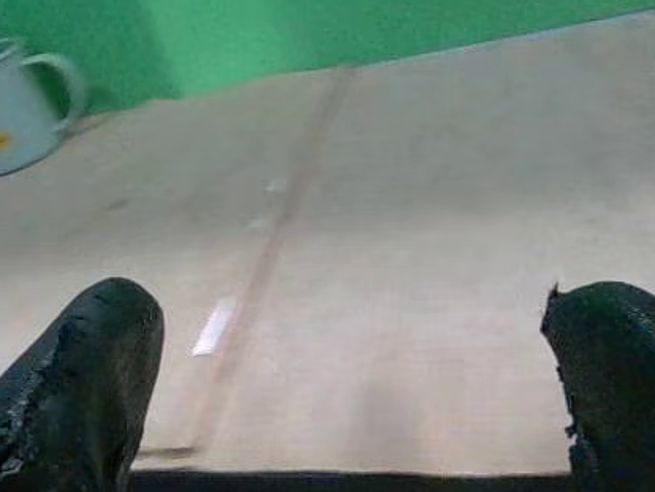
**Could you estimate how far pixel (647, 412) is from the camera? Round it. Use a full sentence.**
Pixel (647, 412) appears at a camera distance of 7 centimetres.

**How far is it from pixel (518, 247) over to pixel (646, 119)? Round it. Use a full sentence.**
The actual distance between pixel (518, 247) and pixel (646, 119) is close to 12 centimetres.

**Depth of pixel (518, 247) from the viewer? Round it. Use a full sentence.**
In this image, the depth of pixel (518, 247) is roughly 27 centimetres.

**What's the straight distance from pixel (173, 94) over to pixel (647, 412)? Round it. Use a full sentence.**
A string stretched from pixel (173, 94) to pixel (647, 412) would measure 50 centimetres.

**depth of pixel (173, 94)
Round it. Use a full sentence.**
The distance between the lens and pixel (173, 94) is 52 centimetres.

